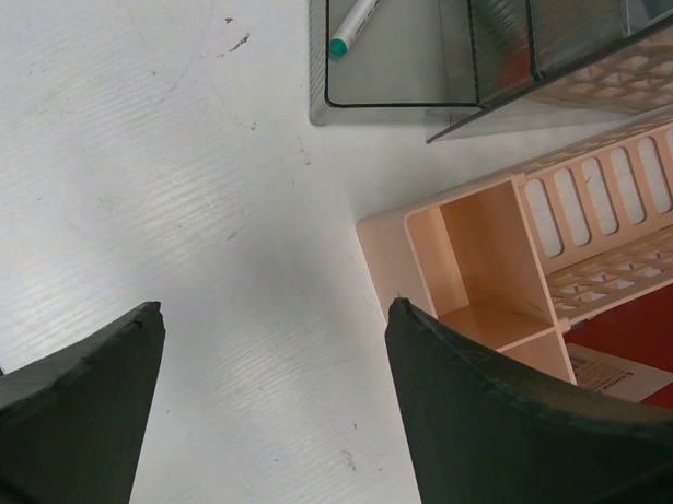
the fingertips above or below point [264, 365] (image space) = Above.
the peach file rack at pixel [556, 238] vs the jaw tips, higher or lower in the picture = Higher.
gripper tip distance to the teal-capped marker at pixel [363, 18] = 0.24 m.
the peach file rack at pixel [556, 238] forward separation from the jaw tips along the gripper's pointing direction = 0.14 m.
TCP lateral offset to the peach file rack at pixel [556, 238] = 0.20 m right.
